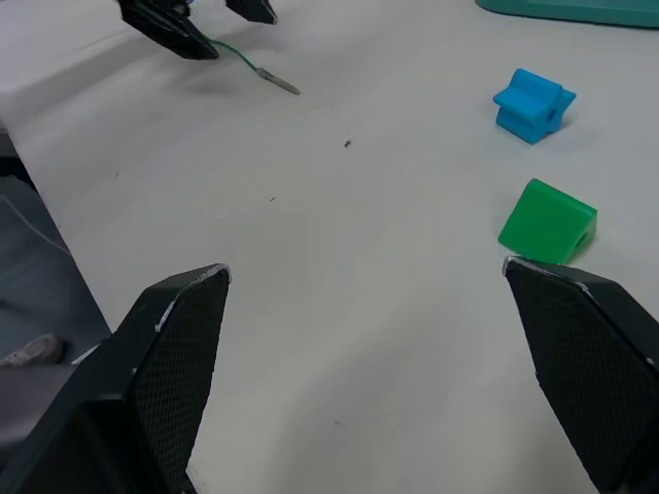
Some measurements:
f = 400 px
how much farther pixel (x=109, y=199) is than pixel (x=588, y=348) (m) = 0.18
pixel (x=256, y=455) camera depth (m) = 0.14
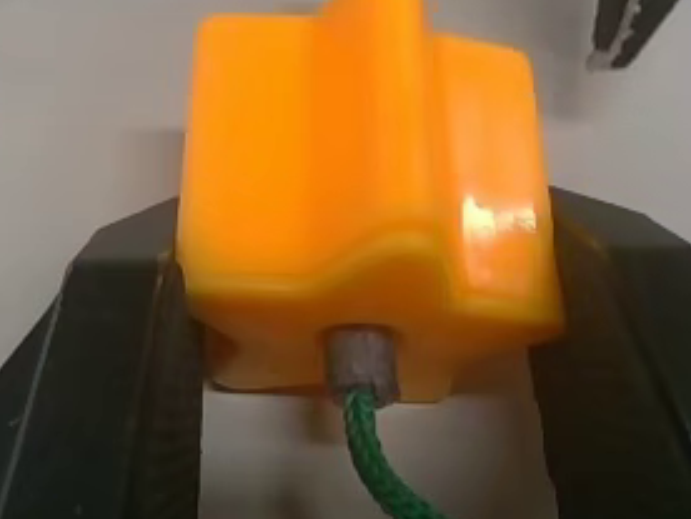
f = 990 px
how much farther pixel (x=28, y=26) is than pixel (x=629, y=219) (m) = 0.03
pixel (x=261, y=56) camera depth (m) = 0.09
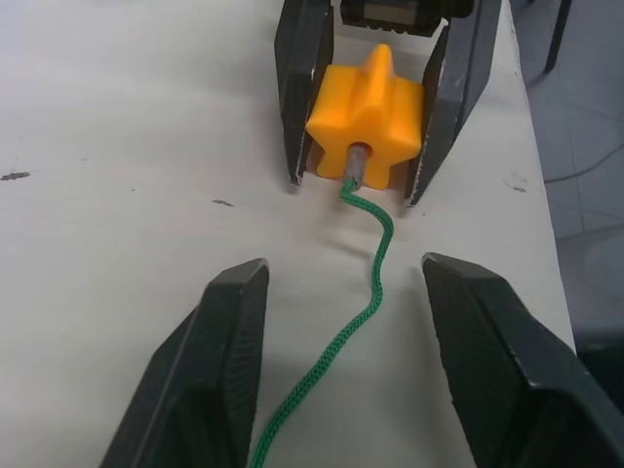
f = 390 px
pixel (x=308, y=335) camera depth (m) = 0.10
